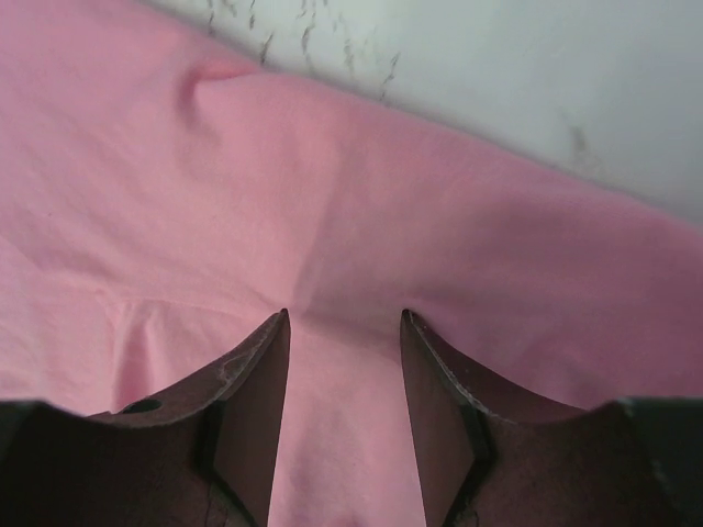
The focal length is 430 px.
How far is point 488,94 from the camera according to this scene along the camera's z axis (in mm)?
125

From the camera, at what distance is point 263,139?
15.7 centimetres

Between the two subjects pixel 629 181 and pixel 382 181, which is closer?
pixel 629 181

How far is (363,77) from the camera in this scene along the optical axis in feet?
0.451

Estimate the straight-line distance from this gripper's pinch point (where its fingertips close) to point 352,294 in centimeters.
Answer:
1.3

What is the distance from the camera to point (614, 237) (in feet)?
0.393

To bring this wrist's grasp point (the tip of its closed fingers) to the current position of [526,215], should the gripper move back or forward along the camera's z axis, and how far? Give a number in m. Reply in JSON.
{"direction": "back", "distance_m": 0.023}

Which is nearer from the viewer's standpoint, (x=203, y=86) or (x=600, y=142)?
(x=600, y=142)

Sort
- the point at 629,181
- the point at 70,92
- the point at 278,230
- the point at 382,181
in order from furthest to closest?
the point at 70,92 → the point at 278,230 → the point at 382,181 → the point at 629,181

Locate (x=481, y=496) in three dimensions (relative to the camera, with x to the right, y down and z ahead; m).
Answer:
(0.020, 0.036, 0.065)

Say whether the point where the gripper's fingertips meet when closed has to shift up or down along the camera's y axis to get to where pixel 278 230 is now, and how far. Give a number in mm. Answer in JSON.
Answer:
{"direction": "up", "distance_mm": 34}

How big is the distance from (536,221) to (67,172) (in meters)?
0.206

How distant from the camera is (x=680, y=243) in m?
0.115

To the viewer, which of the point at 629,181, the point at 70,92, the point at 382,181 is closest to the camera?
the point at 629,181

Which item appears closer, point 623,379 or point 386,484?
point 623,379

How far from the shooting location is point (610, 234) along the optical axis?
120mm

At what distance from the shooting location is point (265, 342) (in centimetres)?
11.5

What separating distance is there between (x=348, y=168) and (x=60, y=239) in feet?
0.540

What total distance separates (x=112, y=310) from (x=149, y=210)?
2.52 inches

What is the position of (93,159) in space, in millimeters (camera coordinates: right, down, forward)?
(-116, -48, 193)

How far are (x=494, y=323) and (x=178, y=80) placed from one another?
147 millimetres

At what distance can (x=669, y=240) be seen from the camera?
0.115 meters

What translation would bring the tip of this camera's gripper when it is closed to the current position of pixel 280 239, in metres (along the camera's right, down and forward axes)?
(-0.025, -0.030, 0.017)

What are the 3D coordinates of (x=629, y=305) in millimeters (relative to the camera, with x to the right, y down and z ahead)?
(82, 12, 124)

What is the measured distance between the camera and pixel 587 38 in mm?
112

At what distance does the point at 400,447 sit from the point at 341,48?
0.149 m

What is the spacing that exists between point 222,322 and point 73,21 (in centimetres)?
14.0
